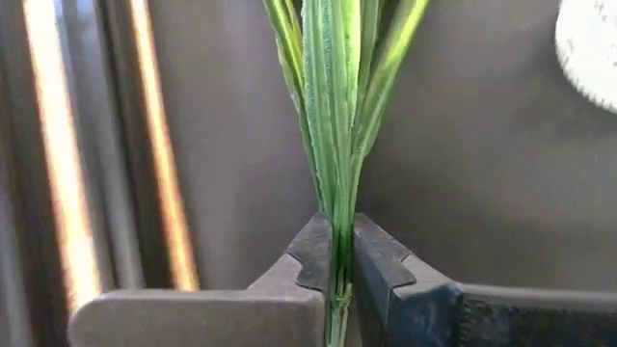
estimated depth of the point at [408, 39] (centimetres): 10
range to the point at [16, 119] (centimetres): 12
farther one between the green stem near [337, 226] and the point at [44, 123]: point at [44, 123]
